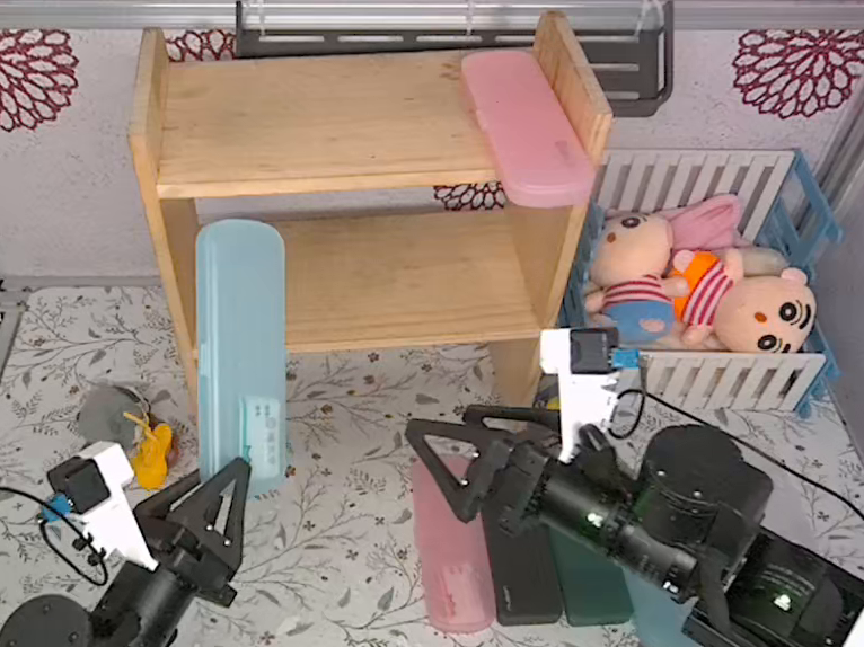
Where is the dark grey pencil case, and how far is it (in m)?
(525, 555), 0.943 m
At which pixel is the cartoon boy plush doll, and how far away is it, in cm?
(716, 301), 105.4 cm
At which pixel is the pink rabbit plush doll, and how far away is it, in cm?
(635, 253), 107.0 cm
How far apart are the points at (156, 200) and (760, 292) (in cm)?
74.3
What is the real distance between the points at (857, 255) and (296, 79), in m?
0.81
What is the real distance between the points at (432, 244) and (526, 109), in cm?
23.8
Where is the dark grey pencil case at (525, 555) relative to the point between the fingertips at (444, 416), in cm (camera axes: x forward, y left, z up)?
30.3, -12.6, -17.6
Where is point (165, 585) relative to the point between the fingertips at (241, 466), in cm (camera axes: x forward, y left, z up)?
-6.7, 4.6, -7.6
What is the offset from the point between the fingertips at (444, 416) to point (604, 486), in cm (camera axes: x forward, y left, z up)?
-8.5, -9.5, -4.0
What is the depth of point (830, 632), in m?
0.48
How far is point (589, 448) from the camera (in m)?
0.59
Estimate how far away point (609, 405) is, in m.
0.57
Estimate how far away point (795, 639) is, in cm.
47.8
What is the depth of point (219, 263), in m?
0.64
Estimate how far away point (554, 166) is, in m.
0.71
